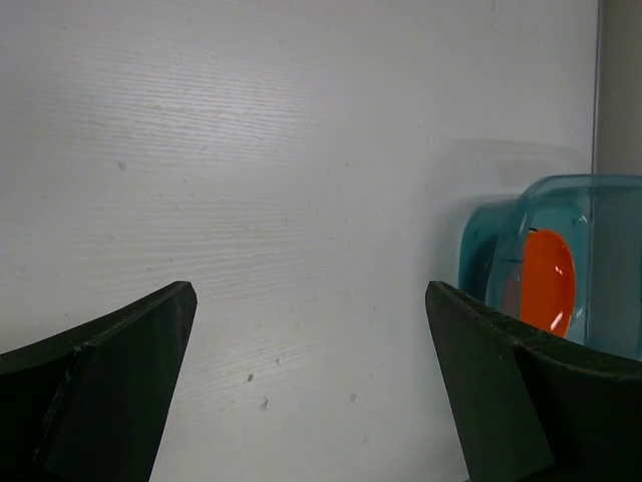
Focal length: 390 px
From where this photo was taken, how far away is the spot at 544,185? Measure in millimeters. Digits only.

359

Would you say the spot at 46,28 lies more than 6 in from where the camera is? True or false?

True

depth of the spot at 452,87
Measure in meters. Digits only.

0.398

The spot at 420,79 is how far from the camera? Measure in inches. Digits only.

14.6

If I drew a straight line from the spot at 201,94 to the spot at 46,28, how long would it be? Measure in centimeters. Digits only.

8.6

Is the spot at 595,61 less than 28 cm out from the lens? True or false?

False

